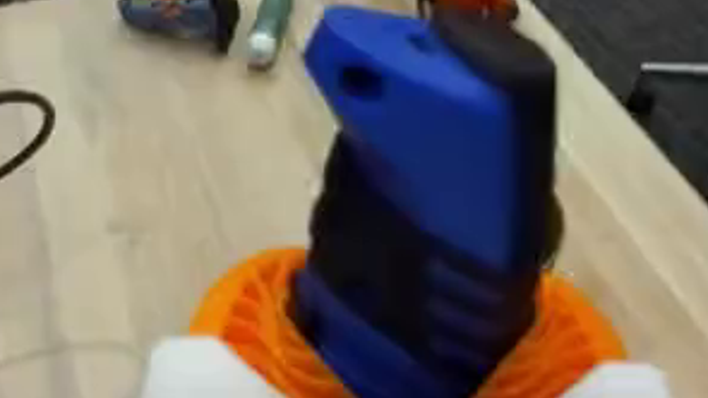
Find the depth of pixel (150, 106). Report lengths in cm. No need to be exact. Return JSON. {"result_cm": 84}
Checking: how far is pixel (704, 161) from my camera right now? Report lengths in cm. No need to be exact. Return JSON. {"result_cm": 207}
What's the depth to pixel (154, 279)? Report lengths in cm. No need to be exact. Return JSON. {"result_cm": 70}
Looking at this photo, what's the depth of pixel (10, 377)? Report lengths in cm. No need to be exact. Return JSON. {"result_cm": 64}
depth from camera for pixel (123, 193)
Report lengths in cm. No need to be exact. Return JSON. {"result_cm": 77}
